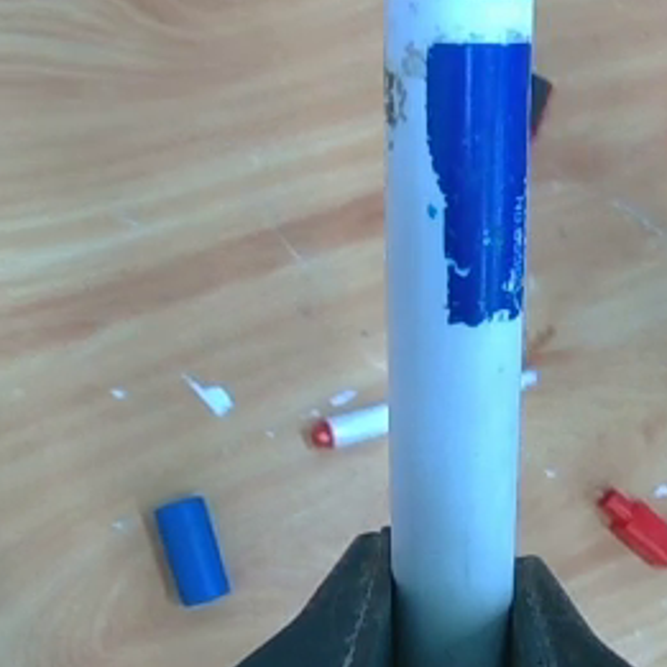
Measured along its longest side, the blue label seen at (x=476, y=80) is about 2.6 centimeters.
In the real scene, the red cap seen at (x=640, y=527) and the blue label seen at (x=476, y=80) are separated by 27.7 centimeters, point to point.
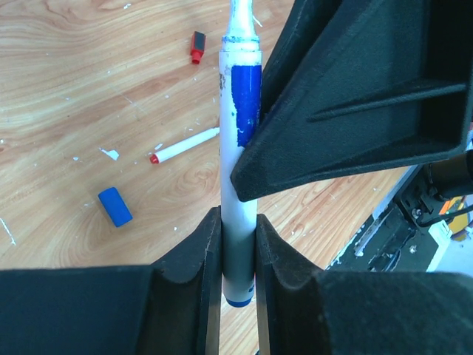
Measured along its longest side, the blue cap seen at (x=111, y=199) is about 3.1 centimeters.
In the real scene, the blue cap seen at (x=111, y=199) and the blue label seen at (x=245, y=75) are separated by 18.2 centimeters, point to point.
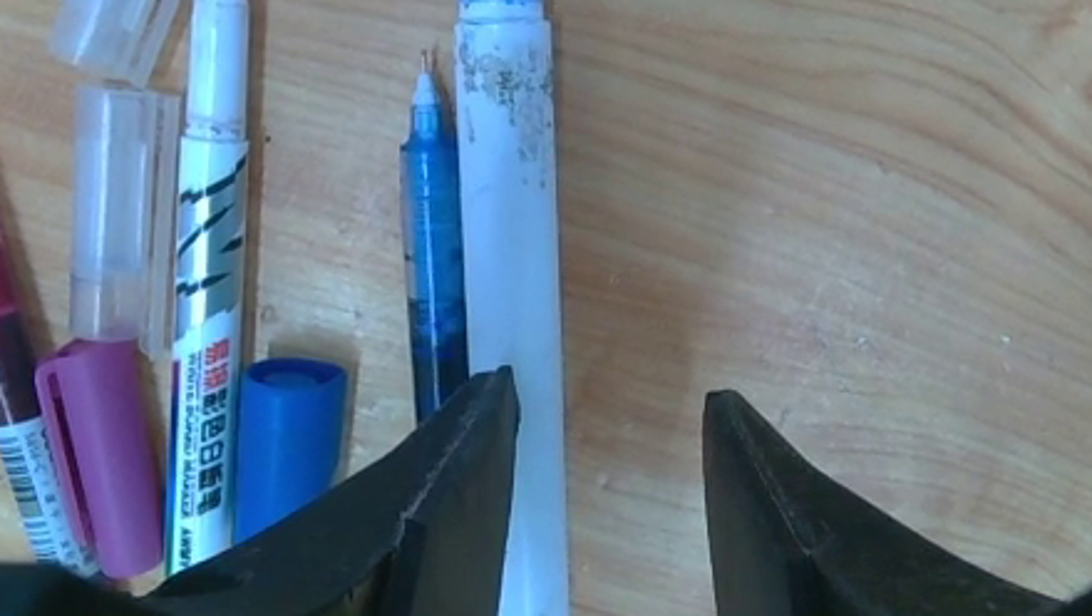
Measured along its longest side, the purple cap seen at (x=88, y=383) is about 4.1 centimeters.
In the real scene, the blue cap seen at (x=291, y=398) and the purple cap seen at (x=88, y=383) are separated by 3.4 centimeters, point to point.
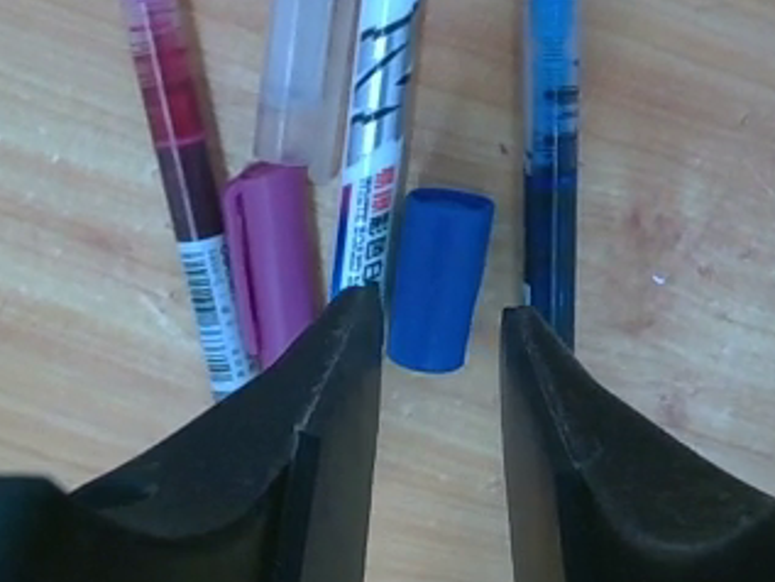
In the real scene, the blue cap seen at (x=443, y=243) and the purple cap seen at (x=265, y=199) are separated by 3.3 centimeters, point to point.
